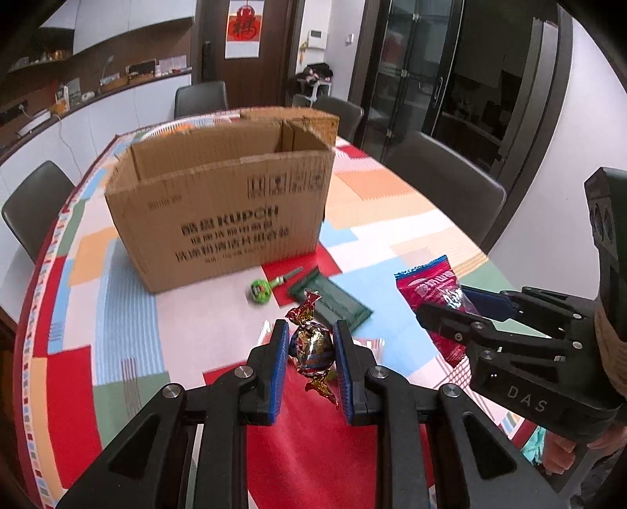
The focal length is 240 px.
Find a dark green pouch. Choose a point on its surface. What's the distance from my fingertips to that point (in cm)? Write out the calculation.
Where the fingertips would meet: at (310, 329), depth ≈ 13.1 cm
Dark green pouch: at (333, 304), depth ≈ 27.1 cm
Ahead = object depth − fingertip depth = 27.1 − 13.1 = 14.0 cm
Right of the fingertips ≈ 2.6 cm
Down from the fingertips ≈ 0.8 cm
Total distance = √(ahead² + right² + down²) = √(14.0² + 2.6² + 0.8²) = 14.3 cm
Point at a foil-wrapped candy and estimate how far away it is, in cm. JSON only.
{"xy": [314, 349], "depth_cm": 10.7}
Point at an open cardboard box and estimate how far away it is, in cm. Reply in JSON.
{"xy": [220, 212], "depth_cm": 21.8}
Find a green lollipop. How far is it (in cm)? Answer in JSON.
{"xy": [261, 292], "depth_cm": 25.8}
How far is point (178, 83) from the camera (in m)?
1.222
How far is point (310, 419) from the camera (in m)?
0.191
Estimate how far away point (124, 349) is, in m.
0.202
